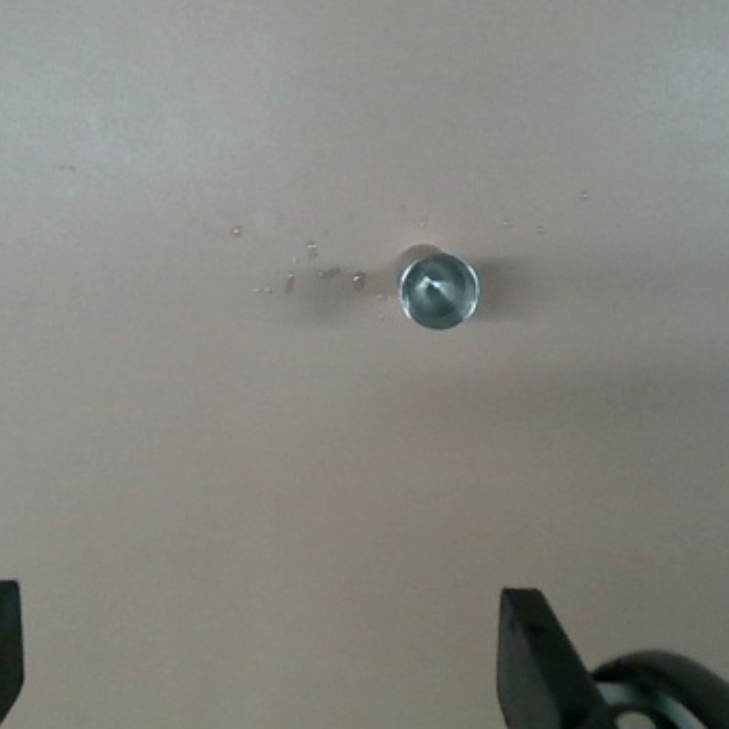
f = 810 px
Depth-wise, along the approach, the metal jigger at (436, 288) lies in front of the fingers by 34.8cm.
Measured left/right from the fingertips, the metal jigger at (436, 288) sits 8.7cm right.
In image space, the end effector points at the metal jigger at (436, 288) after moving up.
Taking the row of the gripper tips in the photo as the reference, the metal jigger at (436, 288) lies above it.
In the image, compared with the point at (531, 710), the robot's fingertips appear higher.
